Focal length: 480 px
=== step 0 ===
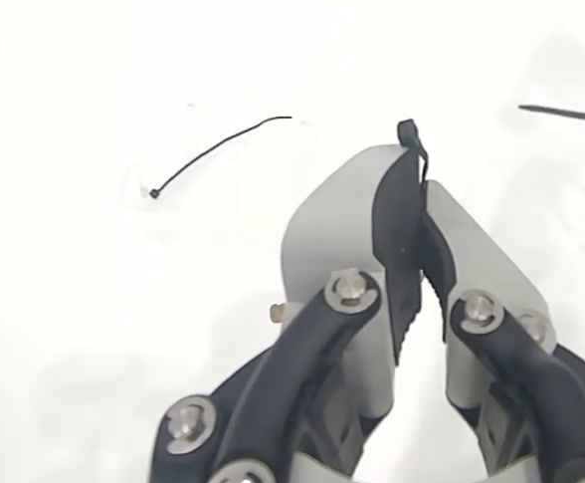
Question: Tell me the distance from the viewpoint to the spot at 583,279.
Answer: I'd estimate 11.8 inches.

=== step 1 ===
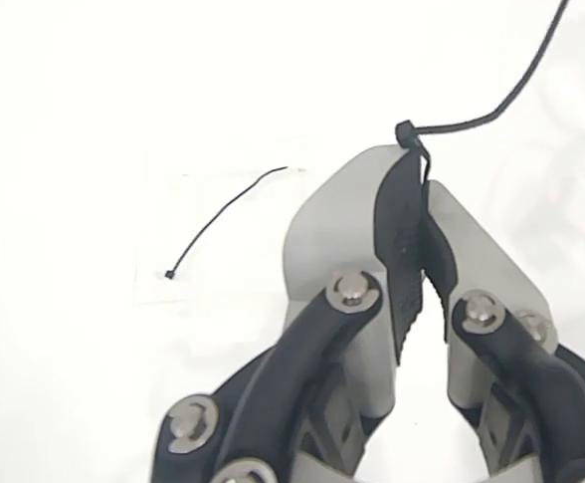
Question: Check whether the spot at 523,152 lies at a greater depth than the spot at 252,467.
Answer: yes

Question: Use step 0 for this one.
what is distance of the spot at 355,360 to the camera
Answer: Looks like 3.6 inches.

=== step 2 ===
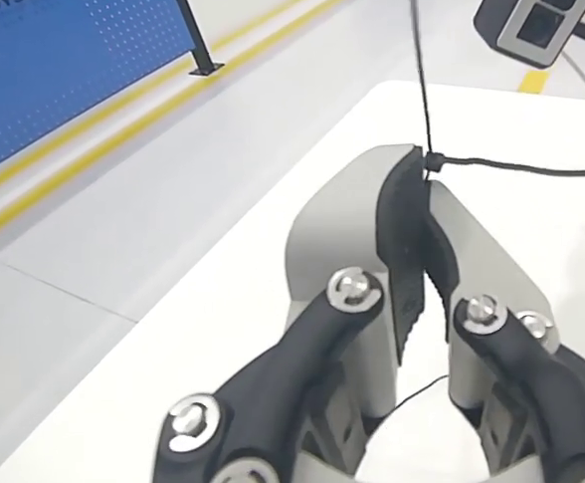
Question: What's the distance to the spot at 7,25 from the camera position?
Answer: Roughly 74.4 inches.

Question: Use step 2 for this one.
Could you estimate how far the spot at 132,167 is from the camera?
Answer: The camera is 80.8 inches from the spot at 132,167.

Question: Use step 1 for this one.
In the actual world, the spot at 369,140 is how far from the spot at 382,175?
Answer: About 8.9 inches.

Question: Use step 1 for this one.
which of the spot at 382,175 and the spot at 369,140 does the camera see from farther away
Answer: The spot at 369,140 is the farther one.

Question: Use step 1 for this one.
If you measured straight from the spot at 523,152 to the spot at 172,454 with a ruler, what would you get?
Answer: Around 12.1 inches.

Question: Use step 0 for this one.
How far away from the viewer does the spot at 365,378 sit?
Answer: The depth is 3.8 inches.

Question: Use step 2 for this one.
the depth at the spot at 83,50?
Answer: It's 82.9 inches away.

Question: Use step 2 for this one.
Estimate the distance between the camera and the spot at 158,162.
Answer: Roughly 80.3 inches.

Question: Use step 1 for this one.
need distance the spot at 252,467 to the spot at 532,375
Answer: Approximately 1.8 inches.

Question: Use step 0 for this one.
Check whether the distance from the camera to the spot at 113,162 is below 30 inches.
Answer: yes

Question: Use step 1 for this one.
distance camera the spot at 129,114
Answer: The camera is 13.5 inches from the spot at 129,114.

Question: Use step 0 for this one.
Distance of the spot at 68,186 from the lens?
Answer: 11.9 inches from the camera.

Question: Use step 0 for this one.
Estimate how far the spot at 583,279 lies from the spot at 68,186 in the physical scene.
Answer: ~13.0 inches

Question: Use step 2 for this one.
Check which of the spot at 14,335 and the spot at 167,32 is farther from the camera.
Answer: Farther: the spot at 167,32

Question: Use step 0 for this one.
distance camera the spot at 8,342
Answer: That's 10.9 inches.

